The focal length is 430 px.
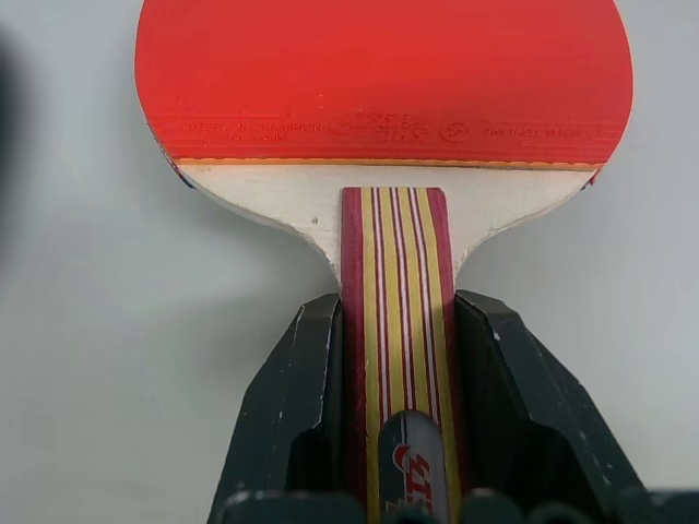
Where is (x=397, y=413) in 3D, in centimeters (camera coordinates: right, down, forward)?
(0.9, 2.7, 7.5)

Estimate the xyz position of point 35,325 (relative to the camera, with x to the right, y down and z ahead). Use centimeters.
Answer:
(-8.3, 1.7, 11.4)

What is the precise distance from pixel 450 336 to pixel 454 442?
1.9 centimetres

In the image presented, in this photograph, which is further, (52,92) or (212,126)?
(52,92)

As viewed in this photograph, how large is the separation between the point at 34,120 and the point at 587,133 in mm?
165

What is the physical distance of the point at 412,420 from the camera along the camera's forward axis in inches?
2.93

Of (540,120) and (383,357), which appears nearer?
(383,357)

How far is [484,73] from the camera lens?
11.3cm

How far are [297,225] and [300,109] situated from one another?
3.1cm

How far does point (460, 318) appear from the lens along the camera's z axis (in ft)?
0.271

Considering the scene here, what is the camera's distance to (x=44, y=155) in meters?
0.131

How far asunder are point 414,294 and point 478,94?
61mm

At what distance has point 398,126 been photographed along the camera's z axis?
10.9cm

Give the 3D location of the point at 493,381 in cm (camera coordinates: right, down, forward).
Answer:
(2.3, 1.9, 6.6)

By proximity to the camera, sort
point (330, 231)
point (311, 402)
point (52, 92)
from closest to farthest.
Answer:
point (311, 402)
point (330, 231)
point (52, 92)

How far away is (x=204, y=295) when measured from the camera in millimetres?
117

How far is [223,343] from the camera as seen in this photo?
0.112 m

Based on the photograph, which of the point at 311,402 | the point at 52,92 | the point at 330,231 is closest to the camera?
the point at 311,402

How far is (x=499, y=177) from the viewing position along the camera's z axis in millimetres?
108

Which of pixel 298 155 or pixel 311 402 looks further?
pixel 298 155

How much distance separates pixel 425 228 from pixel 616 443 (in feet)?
0.171

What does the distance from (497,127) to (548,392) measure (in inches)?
2.90

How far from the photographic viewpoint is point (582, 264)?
123 millimetres
